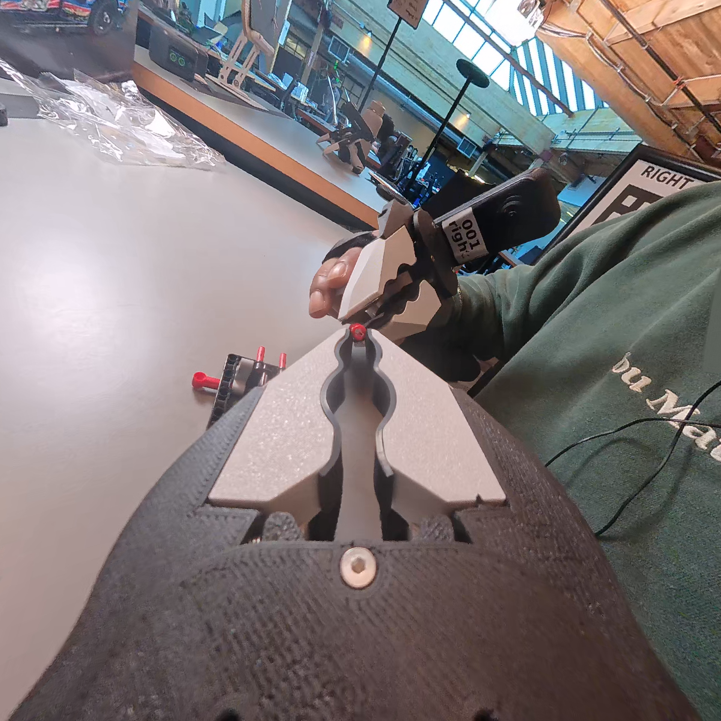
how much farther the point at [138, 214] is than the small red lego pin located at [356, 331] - 17.0 cm.
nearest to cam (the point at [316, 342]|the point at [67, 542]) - The point at [67, 542].
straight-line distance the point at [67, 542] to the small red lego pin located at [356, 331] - 14.1 cm.
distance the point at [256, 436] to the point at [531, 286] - 38.2 cm.
